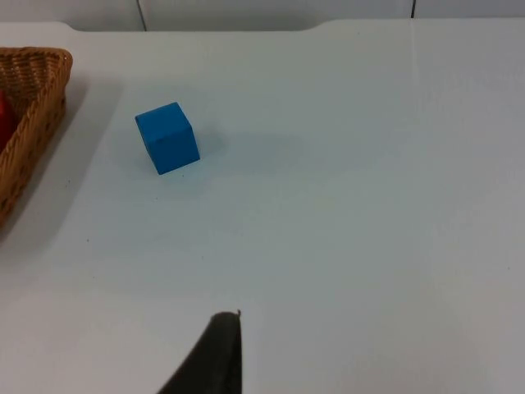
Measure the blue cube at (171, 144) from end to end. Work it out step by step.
True span ≈ 6.7 cm
Edges: (157, 108), (180, 166)
Span in the image = √((180 - 157)² + (166 - 108)²) = 62 px
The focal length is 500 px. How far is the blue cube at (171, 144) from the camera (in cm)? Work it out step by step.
Distance = focal length × true span / span in the image = 500 × 6.7 / 62 = 54.0 cm
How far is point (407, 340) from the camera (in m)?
0.409
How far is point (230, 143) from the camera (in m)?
0.579
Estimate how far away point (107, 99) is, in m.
0.650
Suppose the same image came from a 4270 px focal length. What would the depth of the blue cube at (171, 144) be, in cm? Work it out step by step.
Distance = focal length × true span / span in the image = 4270 × 6.7 / 62 = 461.4 cm
